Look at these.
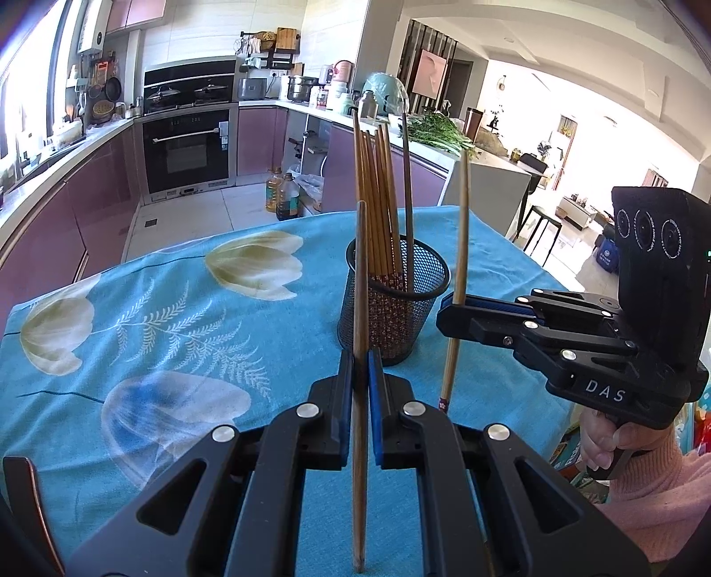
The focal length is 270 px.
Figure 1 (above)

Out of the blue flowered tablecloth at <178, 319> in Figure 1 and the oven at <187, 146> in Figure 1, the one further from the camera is the oven.
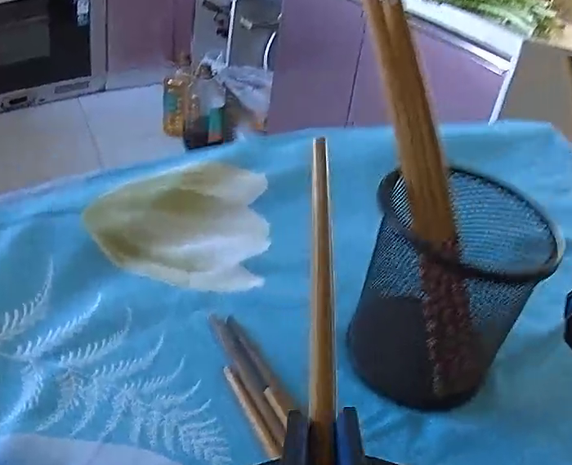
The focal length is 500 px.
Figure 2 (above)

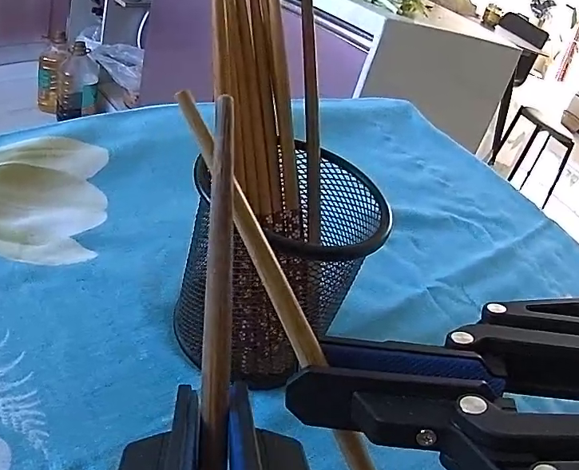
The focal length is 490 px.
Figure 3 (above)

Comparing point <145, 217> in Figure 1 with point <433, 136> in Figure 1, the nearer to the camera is point <433, 136> in Figure 1.
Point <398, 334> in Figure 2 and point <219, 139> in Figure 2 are 1.75 m apart.
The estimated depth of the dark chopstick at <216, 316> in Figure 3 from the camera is 0.12 m.
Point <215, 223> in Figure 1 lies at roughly 1.70 m from the camera.
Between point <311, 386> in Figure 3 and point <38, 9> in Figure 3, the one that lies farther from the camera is point <38, 9> in Figure 3.
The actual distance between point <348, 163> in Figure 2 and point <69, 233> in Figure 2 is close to 0.23 m.
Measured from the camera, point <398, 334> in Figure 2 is 0.23 m away.
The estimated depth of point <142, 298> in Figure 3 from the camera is 0.26 m.
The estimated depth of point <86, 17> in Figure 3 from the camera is 1.81 m.
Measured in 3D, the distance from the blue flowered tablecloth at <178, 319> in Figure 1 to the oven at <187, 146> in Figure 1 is 2.21 m.
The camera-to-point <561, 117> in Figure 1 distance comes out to 3.80 m.
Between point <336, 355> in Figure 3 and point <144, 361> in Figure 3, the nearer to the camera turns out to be point <336, 355> in Figure 3.
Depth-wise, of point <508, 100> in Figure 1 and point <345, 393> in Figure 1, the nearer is point <345, 393> in Figure 1.
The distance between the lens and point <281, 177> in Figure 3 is 0.24 m.
